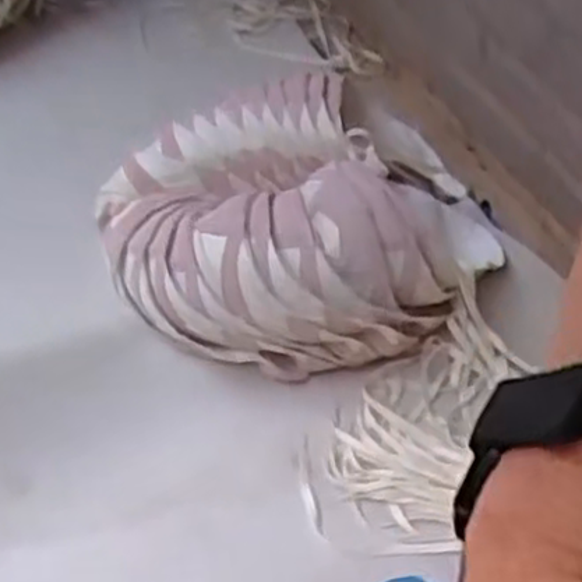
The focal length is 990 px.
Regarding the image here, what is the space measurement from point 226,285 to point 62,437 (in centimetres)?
21.1

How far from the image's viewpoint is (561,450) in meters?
0.222

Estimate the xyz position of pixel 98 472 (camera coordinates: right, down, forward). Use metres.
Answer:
(-0.175, 0.166, 0.899)

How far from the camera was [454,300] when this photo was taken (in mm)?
944

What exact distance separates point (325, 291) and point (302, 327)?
0.156ft

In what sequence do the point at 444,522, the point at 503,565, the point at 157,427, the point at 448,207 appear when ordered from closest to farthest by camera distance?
the point at 503,565, the point at 444,522, the point at 157,427, the point at 448,207

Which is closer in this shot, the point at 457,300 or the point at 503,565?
the point at 503,565

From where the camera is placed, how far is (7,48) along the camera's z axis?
1.521 metres

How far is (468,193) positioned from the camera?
1112 mm

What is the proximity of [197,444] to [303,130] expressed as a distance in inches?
14.10

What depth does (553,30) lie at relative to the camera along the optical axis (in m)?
1.049

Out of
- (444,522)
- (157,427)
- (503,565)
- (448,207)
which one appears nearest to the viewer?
(503,565)

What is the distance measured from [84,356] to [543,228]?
53.9 centimetres

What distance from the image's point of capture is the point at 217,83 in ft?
4.844

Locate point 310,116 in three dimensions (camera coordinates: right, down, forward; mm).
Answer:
(22, -179, 1060)

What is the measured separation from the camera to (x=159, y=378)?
0.950 meters

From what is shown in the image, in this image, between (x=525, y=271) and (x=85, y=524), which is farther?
(x=525, y=271)

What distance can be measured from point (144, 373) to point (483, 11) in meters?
0.540

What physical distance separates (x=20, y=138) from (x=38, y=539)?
0.726 meters

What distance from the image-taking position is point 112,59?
1.470 m

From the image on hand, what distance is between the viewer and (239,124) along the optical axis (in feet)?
3.477

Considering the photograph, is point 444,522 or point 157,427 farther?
point 157,427

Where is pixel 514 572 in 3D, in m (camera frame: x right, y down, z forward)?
(0.049, 0.062, 0.209)
